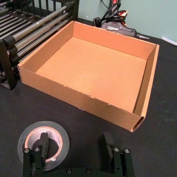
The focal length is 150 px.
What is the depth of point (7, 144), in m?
0.192
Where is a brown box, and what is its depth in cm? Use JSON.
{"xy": [92, 72], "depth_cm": 29.3}
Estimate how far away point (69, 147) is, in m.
0.194
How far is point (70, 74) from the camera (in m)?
0.285
